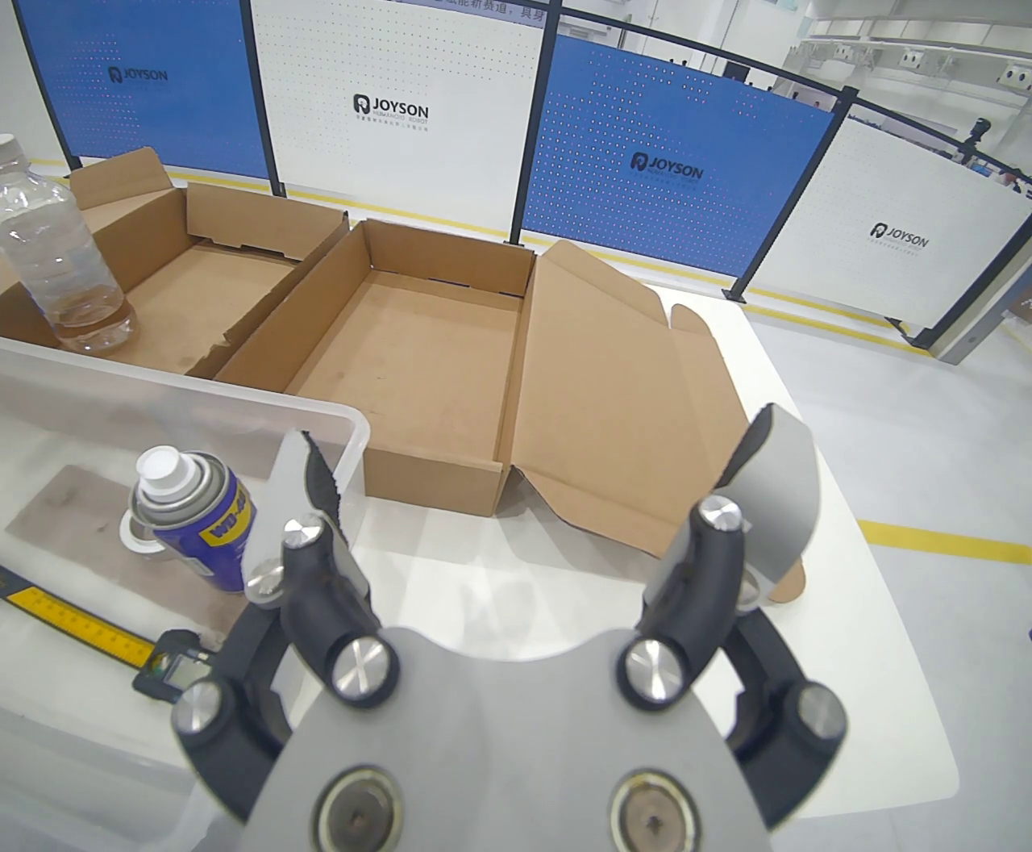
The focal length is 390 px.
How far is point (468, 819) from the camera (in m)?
0.045
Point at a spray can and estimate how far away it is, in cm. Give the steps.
Pixel: (198, 516)
Endpoints: (170, 548), (233, 474)
Span in the image = √((233 − 170)² + (548 − 474)²) = 97 px
Real span ≈ 4.5 cm
Distance from the camera = focal length × real span ÷ span in the image = 390 × 4.5 ÷ 97 = 18.1 cm
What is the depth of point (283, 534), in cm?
8.0
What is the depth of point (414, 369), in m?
0.389
